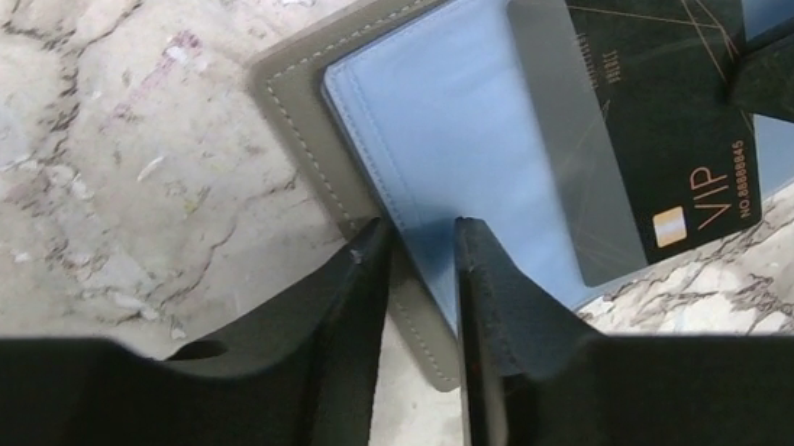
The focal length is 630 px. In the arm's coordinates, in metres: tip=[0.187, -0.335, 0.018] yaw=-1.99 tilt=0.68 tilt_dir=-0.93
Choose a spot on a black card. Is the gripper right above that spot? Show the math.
Black card: pixel (639, 71)
Spot straight below the gripper: (415, 224)
Gap right in the image ≈ 0.054 m
Gap up in the image ≈ 0.035 m
Image right, in the arm's axes = (cos(yaw), sin(yaw)) = (cos(-1.99), sin(-1.99)) = (-0.407, -0.913)
Image up, in the arm's axes = (-sin(yaw), cos(yaw)) = (0.913, -0.407)
Move = gap right × image right + gap up × image up = 0.054 × (-0.407, -0.913) + 0.035 × (0.913, -0.407) = (0.010, -0.064) m
Target = tip + move = (0.187, -0.335) + (0.010, -0.064) = (0.197, -0.399) m
Distance to move = √(0.010² + (-0.064)²) = 0.065 m
Lined up (within 0.02 m)? 0.065 ≥ 0.02, so no
